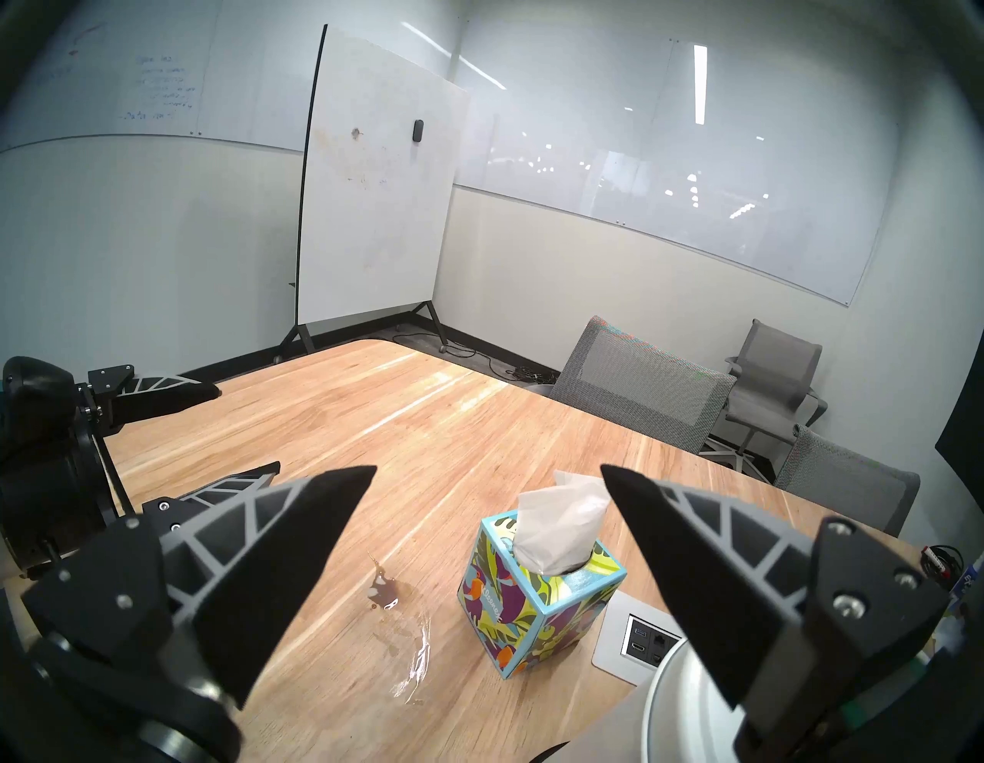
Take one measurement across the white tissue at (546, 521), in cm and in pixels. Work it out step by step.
Physical size ~ 7.5 cm
Edge pixels: (516, 518), (600, 529)
Apparent size = sqrt((600 - 516)**2 + (529 - 518)**2) = 85 px
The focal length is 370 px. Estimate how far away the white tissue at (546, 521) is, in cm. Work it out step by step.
Depth = focal length * physical size / apparent size = 370 * 7.5 / 85 = 32.6 cm
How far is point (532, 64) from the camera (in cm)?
221.1
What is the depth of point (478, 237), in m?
2.721
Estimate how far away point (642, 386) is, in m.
1.041
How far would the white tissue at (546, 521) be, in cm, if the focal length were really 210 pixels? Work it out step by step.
Depth = focal length * physical size / apparent size = 210 * 7.5 / 85 = 18.5 cm
